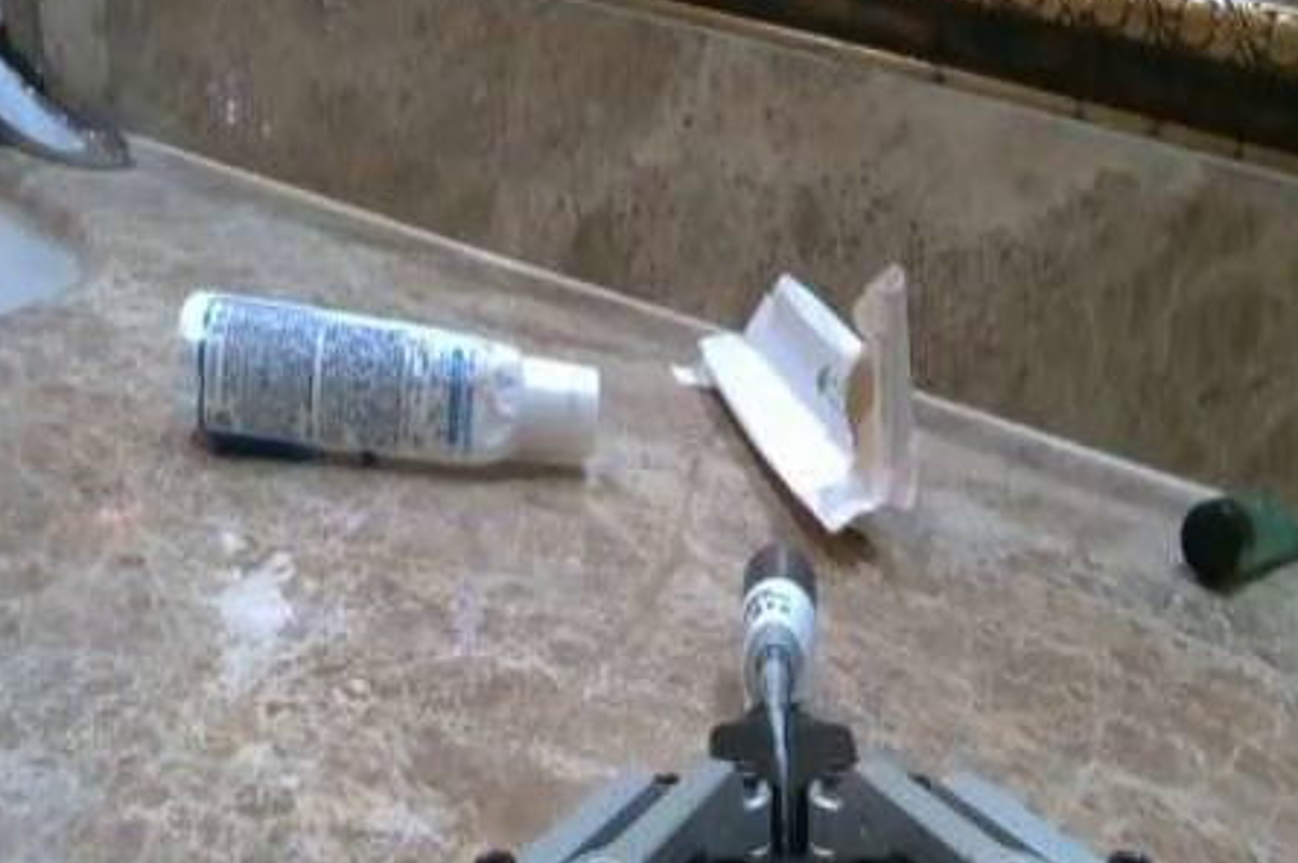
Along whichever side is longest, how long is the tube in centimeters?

13.8

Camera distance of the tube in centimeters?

32.1

